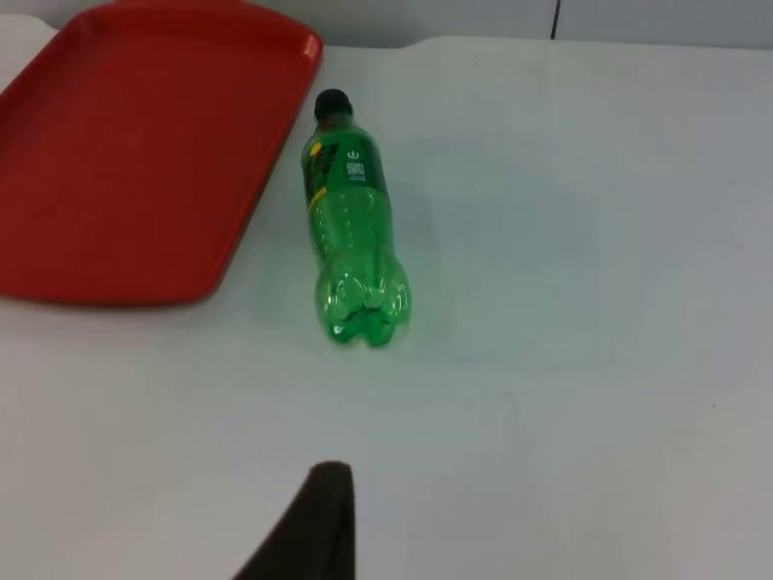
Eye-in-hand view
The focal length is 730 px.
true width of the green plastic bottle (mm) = 56
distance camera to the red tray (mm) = 620
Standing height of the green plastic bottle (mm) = 61
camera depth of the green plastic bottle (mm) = 458
